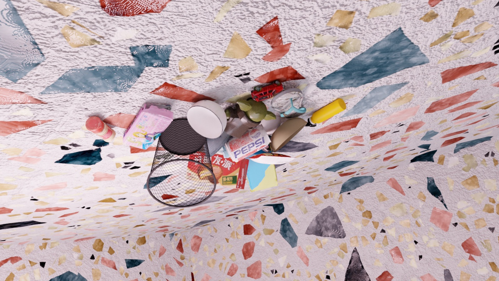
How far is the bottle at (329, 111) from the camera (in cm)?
124.0
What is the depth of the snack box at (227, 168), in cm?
132.9
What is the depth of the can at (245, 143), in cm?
114.7
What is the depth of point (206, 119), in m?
0.973
